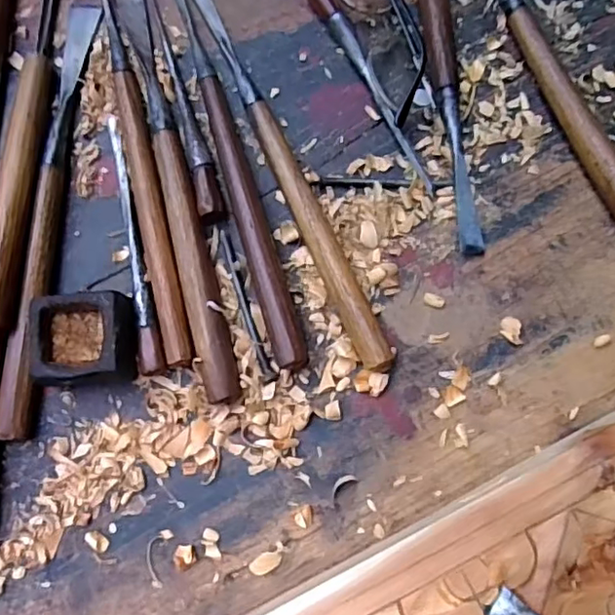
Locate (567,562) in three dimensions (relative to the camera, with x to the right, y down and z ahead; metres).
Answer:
(0.117, 0.115, 0.265)

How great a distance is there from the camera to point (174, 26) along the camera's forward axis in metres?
0.35

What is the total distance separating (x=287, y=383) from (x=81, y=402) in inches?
4.41

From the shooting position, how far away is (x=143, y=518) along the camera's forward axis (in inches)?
12.19

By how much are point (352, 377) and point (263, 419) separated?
51mm

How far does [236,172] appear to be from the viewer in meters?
0.32

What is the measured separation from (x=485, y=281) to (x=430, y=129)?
92 millimetres

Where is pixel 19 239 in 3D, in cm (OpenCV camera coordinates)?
(-15.3, -3.6, 31.9)

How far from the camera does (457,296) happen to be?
318 millimetres

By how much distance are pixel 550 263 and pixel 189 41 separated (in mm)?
241

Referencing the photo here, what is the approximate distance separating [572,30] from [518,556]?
0.945 ft

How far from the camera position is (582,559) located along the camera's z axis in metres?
0.27

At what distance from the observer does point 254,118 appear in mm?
333

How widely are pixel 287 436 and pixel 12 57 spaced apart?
0.903ft

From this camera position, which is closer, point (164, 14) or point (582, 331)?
point (582, 331)

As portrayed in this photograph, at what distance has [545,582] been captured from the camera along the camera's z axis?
26.3 centimetres

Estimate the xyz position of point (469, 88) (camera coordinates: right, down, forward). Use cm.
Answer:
(9.2, -12.5, 33.9)

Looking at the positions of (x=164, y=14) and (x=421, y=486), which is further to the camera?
(x=164, y=14)

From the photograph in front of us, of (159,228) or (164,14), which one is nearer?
(159,228)

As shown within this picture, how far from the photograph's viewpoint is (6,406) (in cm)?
31.0

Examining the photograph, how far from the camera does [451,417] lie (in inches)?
12.03
